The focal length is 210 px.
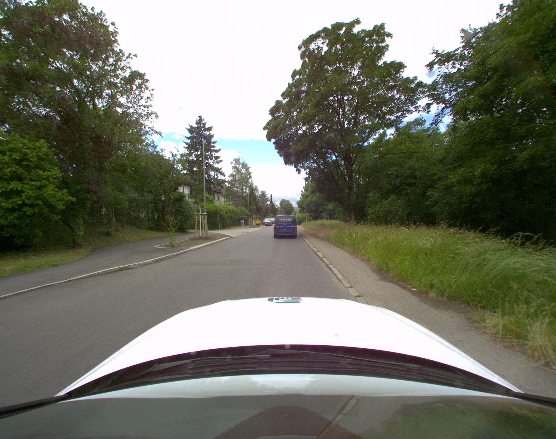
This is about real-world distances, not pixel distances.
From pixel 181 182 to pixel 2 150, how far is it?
13.0 m

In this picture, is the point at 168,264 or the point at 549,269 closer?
the point at 549,269

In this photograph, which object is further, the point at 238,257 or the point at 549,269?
the point at 238,257

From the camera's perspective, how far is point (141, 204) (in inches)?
663

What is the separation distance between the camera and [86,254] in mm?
8416

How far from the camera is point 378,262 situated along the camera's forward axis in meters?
5.94

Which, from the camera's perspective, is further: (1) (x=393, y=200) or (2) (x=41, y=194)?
(1) (x=393, y=200)

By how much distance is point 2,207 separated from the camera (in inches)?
289

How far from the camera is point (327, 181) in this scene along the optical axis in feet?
66.2

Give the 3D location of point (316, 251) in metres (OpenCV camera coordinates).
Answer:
(1.49, 1.41, 9.02)

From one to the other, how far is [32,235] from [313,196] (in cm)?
4472

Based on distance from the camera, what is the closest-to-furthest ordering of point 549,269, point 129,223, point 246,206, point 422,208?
1. point 549,269
2. point 129,223
3. point 422,208
4. point 246,206

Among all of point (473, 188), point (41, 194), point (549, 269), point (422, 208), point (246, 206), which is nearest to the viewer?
point (549, 269)

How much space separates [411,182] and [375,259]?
24081mm

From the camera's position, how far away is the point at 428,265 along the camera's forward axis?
4.62 metres

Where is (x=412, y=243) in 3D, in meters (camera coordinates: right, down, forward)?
(3.28, 0.63, 5.20)

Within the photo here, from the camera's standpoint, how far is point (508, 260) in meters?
3.61

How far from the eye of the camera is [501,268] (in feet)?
11.7

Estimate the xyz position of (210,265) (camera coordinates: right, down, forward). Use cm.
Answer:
(-240, 156, 703)

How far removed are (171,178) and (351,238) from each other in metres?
16.6

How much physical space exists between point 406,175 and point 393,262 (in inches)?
892

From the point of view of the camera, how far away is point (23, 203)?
726 centimetres

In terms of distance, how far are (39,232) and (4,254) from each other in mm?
1142
